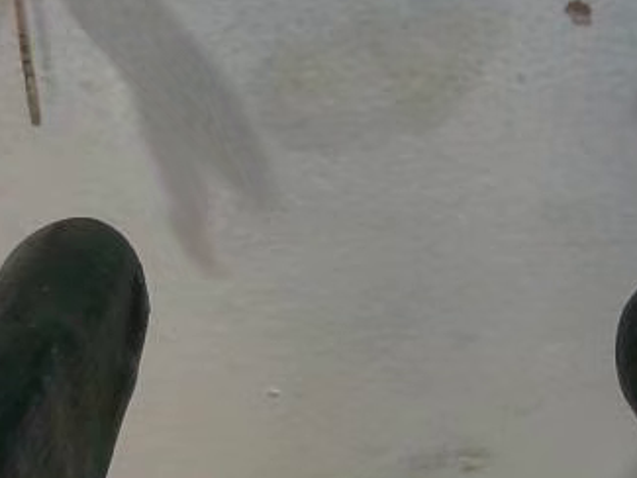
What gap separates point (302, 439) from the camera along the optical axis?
32.7 cm

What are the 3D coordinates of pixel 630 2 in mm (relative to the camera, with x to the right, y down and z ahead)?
(93, -71, 234)

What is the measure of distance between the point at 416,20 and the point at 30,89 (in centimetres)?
12.3

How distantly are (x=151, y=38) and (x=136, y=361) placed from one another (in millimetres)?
167

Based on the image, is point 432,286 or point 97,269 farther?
point 432,286

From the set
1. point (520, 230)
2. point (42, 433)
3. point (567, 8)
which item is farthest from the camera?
point (520, 230)

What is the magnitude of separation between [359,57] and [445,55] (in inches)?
1.05

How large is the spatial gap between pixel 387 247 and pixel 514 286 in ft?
0.160

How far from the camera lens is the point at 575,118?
0.253 m

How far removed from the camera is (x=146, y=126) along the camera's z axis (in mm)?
262

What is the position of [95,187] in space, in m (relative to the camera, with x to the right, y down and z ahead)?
(-0.077, -0.018, 0.274)

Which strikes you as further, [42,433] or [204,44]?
[204,44]

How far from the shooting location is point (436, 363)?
0.304 meters

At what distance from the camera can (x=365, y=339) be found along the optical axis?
11.84 inches

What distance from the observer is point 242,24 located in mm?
244

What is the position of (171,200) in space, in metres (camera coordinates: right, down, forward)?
(-0.051, -0.013, 0.275)

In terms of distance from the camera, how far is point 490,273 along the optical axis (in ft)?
0.927

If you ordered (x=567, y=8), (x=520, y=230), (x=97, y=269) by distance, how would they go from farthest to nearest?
1. (x=520, y=230)
2. (x=567, y=8)
3. (x=97, y=269)

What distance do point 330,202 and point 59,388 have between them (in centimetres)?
20.4

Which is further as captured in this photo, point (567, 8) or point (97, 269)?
point (567, 8)

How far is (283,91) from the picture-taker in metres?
0.254

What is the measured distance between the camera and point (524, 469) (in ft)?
1.072

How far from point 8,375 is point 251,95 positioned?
7.69 inches
